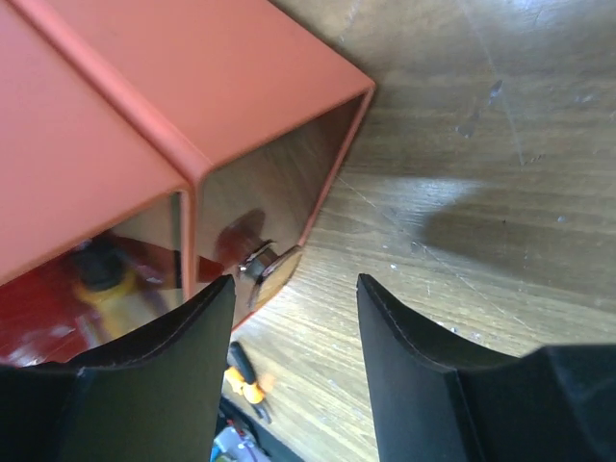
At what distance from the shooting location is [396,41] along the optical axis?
115mm

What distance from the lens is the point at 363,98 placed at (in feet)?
0.42

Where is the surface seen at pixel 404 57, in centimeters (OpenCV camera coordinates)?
(2.9, -5.4, 11.6)

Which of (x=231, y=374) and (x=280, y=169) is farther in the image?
(x=231, y=374)

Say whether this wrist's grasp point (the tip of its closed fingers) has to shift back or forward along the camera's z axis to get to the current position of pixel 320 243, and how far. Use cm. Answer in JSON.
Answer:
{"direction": "forward", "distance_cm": 5.0}

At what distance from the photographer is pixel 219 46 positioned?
0.358 feet

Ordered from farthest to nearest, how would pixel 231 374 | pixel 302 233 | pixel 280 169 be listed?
pixel 231 374, pixel 302 233, pixel 280 169

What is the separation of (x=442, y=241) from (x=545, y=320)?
4.5 centimetres

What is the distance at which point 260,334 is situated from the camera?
33.9 centimetres

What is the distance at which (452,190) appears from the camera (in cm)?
12.9

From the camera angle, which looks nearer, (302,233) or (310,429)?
(302,233)

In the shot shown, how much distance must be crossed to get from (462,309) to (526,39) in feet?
0.34

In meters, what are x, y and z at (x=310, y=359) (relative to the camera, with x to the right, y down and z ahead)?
(0.000, 0.098, 0.293)

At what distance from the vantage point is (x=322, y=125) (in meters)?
0.12

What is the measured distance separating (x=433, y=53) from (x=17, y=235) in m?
0.11

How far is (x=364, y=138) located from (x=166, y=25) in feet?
0.25

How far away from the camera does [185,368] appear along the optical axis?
89mm

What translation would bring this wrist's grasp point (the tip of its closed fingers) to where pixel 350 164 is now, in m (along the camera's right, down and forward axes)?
(0.023, -0.048, 0.006)

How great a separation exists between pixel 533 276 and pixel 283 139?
95 mm

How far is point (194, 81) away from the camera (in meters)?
0.10

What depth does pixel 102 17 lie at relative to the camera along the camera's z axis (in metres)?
0.10

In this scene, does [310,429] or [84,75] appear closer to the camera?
[84,75]

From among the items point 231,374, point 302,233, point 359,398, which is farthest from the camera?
point 231,374

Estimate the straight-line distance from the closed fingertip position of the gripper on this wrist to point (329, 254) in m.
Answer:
0.05

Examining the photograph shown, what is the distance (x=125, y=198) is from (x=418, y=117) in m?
0.09

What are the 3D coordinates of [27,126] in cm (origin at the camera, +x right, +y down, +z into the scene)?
(-6.3, -2.4, 8.3)

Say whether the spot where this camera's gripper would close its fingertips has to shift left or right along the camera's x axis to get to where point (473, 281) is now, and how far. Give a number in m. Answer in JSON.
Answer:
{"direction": "right", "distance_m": 0.069}
